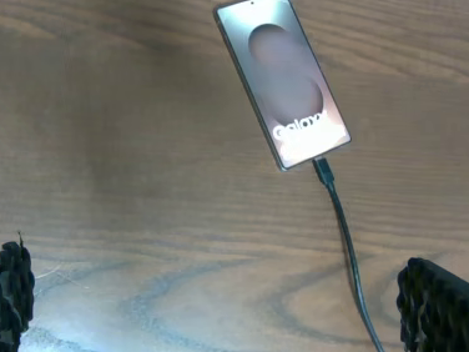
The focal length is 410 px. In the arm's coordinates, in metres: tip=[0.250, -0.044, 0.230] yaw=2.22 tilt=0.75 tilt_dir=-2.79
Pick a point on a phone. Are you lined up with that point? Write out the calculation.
Phone: at (283, 79)
Spot straight below the gripper: (141, 254)
Offset right in the image: about 0.119 m
Offset up in the image: about 0.156 m
Image right, in the arm's axes = (cos(yaw), sin(yaw)) = (cos(2.22), sin(2.22)) = (-0.605, 0.797)
Image up, in the arm's axes = (-sin(yaw), cos(yaw)) = (-0.797, -0.605)
Move = offset right * image right + offset up * image up = 0.119 * (-0.605, 0.797) + 0.156 * (-0.797, -0.605) = (-0.196, 0.000) m
New position = tip + move = (0.250, -0.044) + (-0.196, 0.000) = (0.054, -0.044) m
Distance to move = sqrt((-0.196)^2 + 0.000^2) = 0.196 m
Lined up (within 0.02 m)? 0.196 >= 0.02, so no
